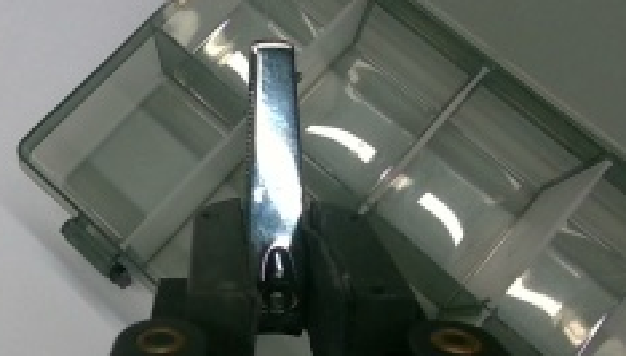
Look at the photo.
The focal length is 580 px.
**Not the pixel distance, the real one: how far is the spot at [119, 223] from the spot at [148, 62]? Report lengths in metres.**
0.062 m

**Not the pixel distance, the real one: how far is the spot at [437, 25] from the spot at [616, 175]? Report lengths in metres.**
0.079 m

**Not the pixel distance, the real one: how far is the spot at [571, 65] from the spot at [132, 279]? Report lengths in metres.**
0.194 m

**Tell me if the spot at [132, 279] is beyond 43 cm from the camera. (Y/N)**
N

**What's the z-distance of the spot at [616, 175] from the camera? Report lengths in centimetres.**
21.4 cm

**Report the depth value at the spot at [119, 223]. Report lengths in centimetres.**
21.6 cm

